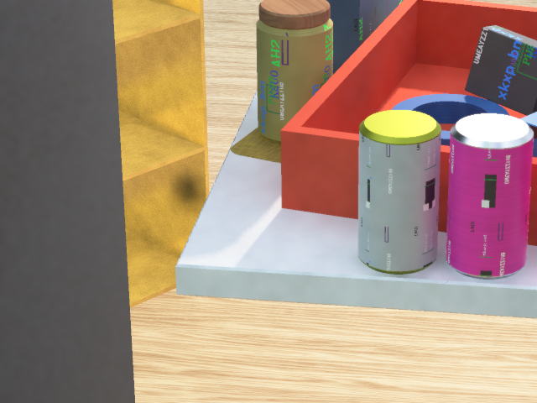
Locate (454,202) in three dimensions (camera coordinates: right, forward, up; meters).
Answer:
(0.150, 1.313, -0.001)

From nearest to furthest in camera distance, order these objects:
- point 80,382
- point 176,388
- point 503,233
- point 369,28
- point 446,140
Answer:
1. point 503,233
2. point 446,140
3. point 369,28
4. point 80,382
5. point 176,388

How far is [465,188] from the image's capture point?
1297 mm

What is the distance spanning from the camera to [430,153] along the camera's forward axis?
51.04 inches

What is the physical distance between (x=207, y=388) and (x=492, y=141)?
1.243 metres

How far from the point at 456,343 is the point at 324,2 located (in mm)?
1109

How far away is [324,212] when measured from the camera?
144.0 cm

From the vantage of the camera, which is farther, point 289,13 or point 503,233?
point 289,13

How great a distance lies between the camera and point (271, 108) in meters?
1.567

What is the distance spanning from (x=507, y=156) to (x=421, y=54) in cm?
50.7

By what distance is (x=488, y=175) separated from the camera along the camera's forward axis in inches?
50.51

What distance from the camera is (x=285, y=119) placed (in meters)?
1.564

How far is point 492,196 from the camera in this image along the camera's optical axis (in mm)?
1290

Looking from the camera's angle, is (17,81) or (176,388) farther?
(176,388)

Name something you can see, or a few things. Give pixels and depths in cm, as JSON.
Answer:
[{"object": "can", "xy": [488, 196], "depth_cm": 129.1}]

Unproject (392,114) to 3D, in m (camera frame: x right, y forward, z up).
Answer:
(0.101, 1.328, 0.071)

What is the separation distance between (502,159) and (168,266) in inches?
61.36

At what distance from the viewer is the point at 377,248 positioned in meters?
1.328
